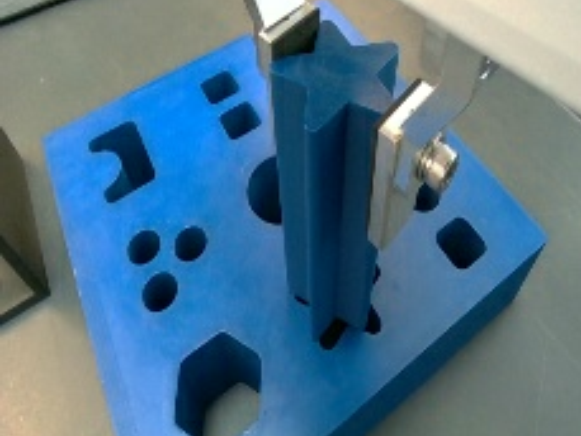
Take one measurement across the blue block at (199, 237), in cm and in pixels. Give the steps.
Physical size ≈ 23.8 cm
Endpoints: (88, 114), (369, 427)
Size in pixels = √((369 - 88)² + (427 - 114)²) = 421 px
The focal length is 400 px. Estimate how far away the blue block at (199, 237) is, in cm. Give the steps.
Distance from the camera = focal length · physical size / size in pixels = 400 · 23.8 / 421 = 22.6 cm
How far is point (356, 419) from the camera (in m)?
0.185
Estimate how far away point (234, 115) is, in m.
0.271
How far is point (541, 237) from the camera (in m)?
0.217
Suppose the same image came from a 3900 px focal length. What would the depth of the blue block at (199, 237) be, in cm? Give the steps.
Distance from the camera = focal length · physical size / size in pixels = 3900 · 23.8 / 421 = 220.5 cm
